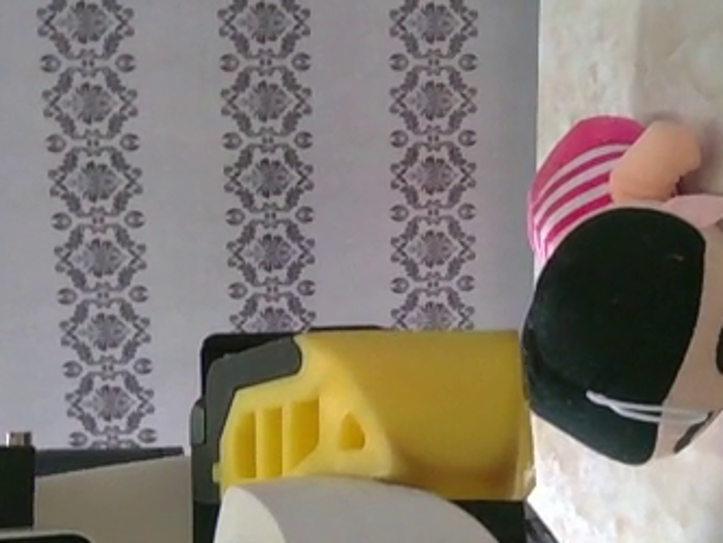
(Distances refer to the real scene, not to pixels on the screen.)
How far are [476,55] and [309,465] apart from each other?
24.04 inches

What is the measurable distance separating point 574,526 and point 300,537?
0.547m

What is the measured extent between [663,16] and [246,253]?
0.370m

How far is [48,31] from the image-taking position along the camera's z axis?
0.648 meters

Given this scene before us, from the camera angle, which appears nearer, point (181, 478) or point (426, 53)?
point (181, 478)

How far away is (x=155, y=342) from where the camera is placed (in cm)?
68.9

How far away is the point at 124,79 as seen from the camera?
66.0cm

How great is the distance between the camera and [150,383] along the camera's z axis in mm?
693

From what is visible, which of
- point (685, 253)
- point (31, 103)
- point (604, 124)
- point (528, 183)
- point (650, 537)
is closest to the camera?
point (685, 253)

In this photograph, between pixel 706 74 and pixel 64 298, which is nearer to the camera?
pixel 706 74

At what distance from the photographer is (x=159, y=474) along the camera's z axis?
188mm

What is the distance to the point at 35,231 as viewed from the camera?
2.185 feet

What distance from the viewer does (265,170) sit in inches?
26.89

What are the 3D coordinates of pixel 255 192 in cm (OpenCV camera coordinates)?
(-8.5, -6.3, 68.4)

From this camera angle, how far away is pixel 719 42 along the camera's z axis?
38.8 cm

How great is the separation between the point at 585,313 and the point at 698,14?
0.554ft

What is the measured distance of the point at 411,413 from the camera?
10.5cm

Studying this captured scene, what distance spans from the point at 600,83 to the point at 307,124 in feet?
0.803

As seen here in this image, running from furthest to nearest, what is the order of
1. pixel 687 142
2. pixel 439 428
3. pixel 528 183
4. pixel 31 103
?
pixel 528 183 > pixel 31 103 > pixel 687 142 > pixel 439 428

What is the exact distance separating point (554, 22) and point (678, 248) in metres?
0.321

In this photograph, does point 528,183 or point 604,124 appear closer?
point 604,124

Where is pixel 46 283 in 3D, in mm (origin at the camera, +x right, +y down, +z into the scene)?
(-248, 10, 672)

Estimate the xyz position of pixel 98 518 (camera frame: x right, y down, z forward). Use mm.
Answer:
(-57, 53, 182)
